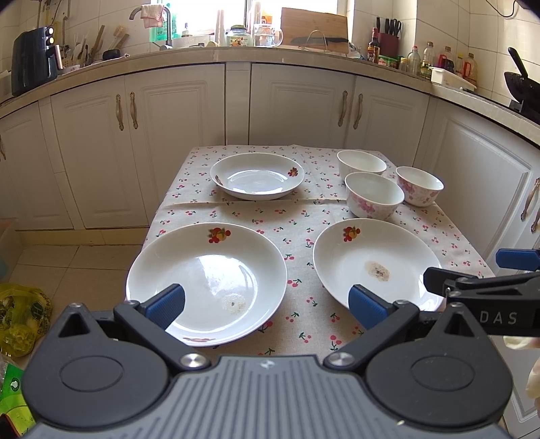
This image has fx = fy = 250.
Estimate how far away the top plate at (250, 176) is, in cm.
47.3
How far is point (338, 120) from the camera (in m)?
0.873
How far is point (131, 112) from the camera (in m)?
0.757
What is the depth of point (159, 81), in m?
0.708
